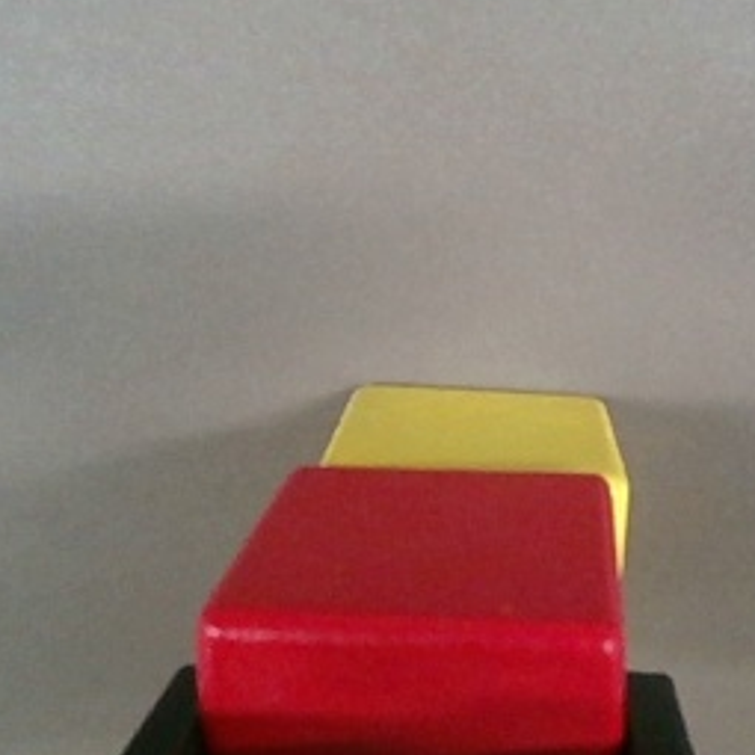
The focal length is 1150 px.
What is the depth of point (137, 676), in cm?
24.8
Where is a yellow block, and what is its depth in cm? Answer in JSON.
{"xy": [398, 427], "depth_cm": 21.0}
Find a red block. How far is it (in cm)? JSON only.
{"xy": [410, 658], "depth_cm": 13.4}
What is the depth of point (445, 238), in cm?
22.7
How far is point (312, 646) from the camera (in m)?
0.134
